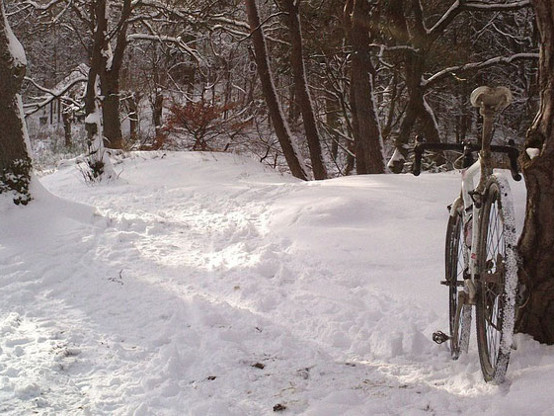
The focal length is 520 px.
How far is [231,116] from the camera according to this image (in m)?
17.3

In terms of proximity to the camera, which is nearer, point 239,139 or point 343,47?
point 343,47

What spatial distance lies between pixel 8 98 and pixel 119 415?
198 inches

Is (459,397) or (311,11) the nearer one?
(459,397)

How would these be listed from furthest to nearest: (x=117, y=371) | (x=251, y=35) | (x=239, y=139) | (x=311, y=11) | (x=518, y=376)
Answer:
(x=239, y=139) → (x=311, y=11) → (x=251, y=35) → (x=117, y=371) → (x=518, y=376)

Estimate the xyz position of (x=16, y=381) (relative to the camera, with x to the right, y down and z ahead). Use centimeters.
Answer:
(-139, 93, 279)

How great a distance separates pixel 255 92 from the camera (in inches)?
966

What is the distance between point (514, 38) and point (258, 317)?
40.6 feet

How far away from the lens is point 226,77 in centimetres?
2448

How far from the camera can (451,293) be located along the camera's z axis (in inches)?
119

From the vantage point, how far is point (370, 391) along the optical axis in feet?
8.67

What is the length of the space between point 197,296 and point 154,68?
17.9 m

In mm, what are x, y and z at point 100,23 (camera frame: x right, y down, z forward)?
(-3723, -3892, 10979)

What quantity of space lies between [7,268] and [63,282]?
1.98ft

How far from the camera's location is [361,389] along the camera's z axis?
8.76 feet

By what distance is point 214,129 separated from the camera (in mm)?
16608

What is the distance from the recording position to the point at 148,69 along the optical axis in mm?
23329

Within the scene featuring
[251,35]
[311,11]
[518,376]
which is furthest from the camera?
[311,11]

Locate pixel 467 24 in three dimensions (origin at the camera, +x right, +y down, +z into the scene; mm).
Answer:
(5262, -5072, 14173)

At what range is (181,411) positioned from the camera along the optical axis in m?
2.53

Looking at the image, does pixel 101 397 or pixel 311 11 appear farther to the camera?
pixel 311 11

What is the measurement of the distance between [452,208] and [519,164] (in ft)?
1.50

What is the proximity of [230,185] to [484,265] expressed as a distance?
7668 mm
